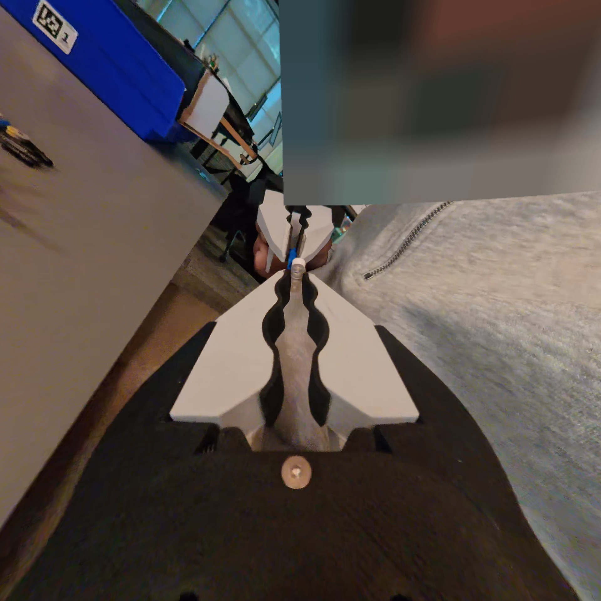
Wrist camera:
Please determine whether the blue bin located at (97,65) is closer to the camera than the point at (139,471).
no
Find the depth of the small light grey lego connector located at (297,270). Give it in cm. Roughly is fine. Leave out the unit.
14
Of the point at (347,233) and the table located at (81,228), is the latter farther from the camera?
no
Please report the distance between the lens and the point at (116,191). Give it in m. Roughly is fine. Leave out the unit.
0.24
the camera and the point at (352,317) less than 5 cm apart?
no
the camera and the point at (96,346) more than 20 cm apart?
no
